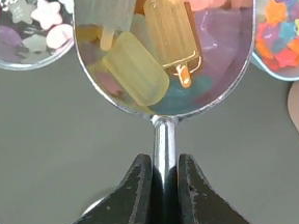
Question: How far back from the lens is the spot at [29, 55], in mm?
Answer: It's about 350 mm away.

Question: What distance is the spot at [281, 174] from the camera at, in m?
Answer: Roughly 0.433 m.

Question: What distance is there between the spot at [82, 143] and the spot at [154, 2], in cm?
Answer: I'd say 28.0 cm.

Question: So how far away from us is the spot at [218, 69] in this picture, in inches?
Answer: Depth: 5.1 in.

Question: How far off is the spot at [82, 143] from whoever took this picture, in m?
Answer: Estimated at 0.389 m.

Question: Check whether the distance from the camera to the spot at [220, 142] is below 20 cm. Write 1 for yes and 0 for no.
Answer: 0

